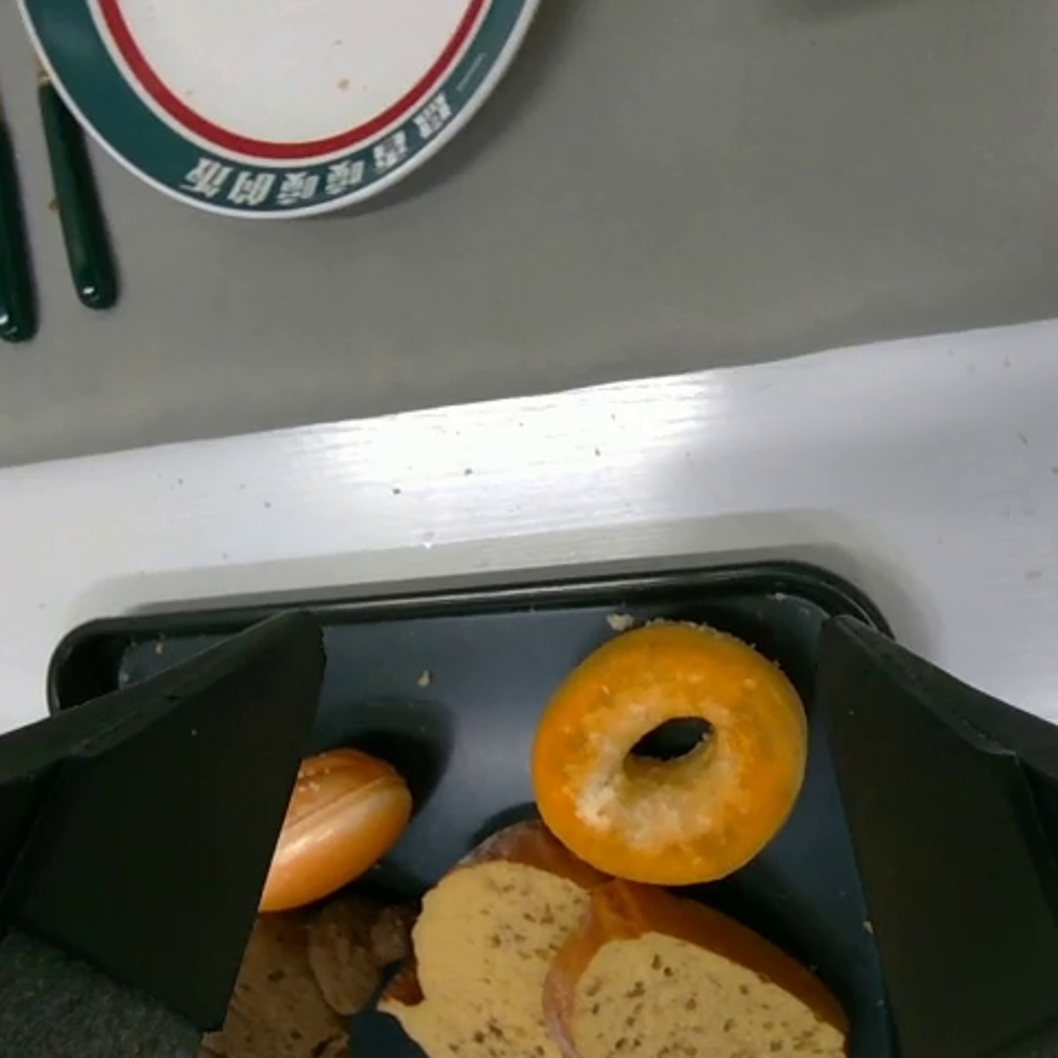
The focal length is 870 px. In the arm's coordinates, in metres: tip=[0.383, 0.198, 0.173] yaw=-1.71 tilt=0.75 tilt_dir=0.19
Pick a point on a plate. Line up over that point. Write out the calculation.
Plate: at (254, 109)
Spot straight below the gripper: (716, 504)
Gap right in the picture ~ -0.159 m
Gap up in the picture ~ 0.134 m
Picture right, in the arm's axes = (cos(yaw), sin(yaw)) = (cos(-1.71), sin(-1.71)) = (-0.139, -0.990)
Picture up, in the arm's axes = (-sin(yaw), cos(yaw)) = (0.990, -0.139)
Move = gap right * picture right + gap up * picture up = -0.159 * (-0.139, -0.990) + 0.134 * (0.990, -0.139) = (0.155, 0.139) m
New position = tip + move = (0.383, 0.198) + (0.155, 0.139) = (0.538, 0.337) m
Distance to move = sqrt(0.155**2 + 0.139**2) = 0.208 m
Lined up already (within 0.02 m)? 0.208 >= 0.02, so no
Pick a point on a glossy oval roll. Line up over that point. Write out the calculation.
Glossy oval roll: at (351, 805)
Spot straight below the gripper: (716, 504)
Gap right in the picture ~ -0.123 m
Gap up in the picture ~ -0.110 m
Picture right, in the arm's axes = (cos(yaw), sin(yaw)) = (cos(-1.71), sin(-1.71)) = (-0.139, -0.990)
Picture up, in the arm's axes = (-sin(yaw), cos(yaw)) = (0.990, -0.139)
Move = gap right * picture right + gap up * picture up = -0.123 * (-0.139, -0.990) + (-0.110) * (0.990, -0.139) = (-0.092, 0.137) m
New position = tip + move = (0.383, 0.198) + (-0.092, 0.137) = (0.291, 0.335) m
Distance to move = sqrt((-0.092)**2 + 0.137**2) = 0.165 m
Lined up already (within 0.02 m)? 0.165 >= 0.02, so no
